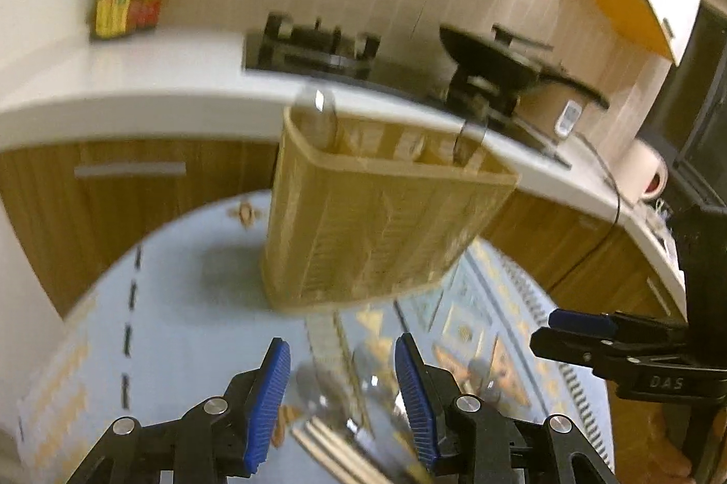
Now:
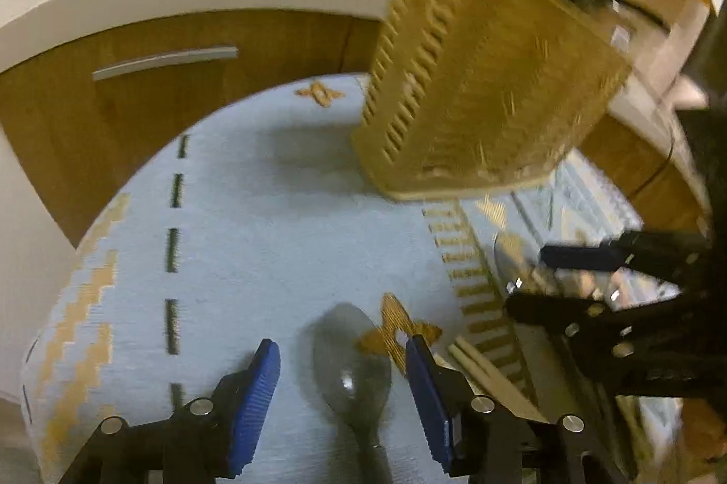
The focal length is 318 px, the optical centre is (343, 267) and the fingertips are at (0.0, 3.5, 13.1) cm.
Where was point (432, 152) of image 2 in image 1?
[304, 282]
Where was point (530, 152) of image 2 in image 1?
[405, 269]
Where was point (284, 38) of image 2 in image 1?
[225, 154]
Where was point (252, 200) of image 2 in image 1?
[184, 309]
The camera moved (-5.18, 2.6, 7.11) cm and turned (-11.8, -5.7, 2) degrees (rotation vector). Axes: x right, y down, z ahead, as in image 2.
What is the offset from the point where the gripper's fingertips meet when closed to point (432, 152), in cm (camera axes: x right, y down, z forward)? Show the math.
Same point in image 1: (304, 282)
Lens distortion: small
With the camera's turn undone = (304, 282) rotated by (11.8, 5.7, -2) degrees = (335, 217)
Parallax in x = 335 - 432 = -97 px
Pixels from centre = 335 - 343 = -8 px
Depth = (focal length × move right - pixels from centre × move ahead) / parallax = (318 × (-5.18) - (-8) × 7.11) / (-97) = (-1647.24 - (-56.88)) / (-97) = -1590.36 / (-97) = 16.4 cm
Right of the camera ≈ 5.0 cm
Down from the camera ≈ -6.4 cm
From the fingertips = (right, down, depth) - fingertips = (5.0, -6.4, 16.4) - (0.0, 3.5, 13.1) = (5.0, -9.9, 3.3) cm
Between the fingers? no
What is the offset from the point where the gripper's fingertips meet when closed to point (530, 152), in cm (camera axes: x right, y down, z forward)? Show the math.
Same point in image 1: (405, 269)
Lens distortion: too large to triangulate
Estimated depth ≈ 17.9 cm
Right of the camera ≈ 12.7 cm
Down from the camera ≈ -7.8 cm
From the fingertips = (right, down, depth) - fingertips = (12.7, -7.8, 17.9) - (0.0, 3.5, 13.1) = (12.7, -11.3, 4.8) cm
Between the fingers? no
